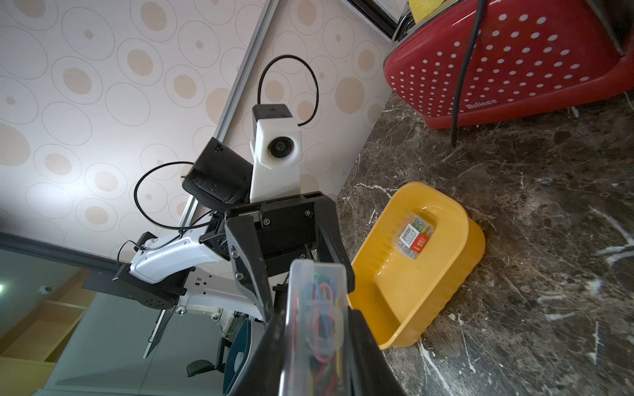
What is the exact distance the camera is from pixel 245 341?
2.910 ft

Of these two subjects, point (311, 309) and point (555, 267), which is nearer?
point (311, 309)

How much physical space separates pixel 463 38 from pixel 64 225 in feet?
3.402

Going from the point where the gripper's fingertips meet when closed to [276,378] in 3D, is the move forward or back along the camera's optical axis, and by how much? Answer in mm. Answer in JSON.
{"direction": "back", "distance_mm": 30}

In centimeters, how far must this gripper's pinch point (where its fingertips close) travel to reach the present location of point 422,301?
25.4

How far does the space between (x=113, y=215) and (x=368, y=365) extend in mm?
890

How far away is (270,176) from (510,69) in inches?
12.19

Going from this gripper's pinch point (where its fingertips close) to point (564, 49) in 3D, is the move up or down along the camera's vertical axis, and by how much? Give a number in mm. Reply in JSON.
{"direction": "up", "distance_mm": 191}

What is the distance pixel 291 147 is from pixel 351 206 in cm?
49.8

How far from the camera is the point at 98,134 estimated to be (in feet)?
1.996

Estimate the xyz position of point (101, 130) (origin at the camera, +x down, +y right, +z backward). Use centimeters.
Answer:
(-17.0, -58.9, -60.6)

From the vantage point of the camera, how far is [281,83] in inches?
26.80

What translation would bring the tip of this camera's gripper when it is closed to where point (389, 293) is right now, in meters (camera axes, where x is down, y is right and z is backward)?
(0.122, 0.140, -0.326)

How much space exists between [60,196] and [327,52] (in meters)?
0.874

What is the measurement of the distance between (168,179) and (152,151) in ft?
0.275

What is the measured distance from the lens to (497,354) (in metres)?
0.259

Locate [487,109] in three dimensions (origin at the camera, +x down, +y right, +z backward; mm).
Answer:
(-127, 265, -342)

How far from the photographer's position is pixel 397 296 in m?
0.405

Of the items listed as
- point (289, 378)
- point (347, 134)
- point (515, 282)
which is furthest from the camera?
point (347, 134)

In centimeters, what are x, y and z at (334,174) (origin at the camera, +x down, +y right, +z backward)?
(-7.7, 6.9, -81.4)

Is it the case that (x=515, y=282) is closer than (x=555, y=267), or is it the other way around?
(x=555, y=267)

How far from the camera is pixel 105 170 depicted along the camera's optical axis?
0.641 m

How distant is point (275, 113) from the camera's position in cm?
17.5

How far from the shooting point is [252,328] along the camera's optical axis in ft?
2.722

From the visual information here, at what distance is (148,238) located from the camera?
436mm

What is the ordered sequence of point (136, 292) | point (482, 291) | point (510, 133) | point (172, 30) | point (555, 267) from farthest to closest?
1. point (172, 30)
2. point (136, 292)
3. point (510, 133)
4. point (482, 291)
5. point (555, 267)

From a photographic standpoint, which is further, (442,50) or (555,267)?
(442,50)
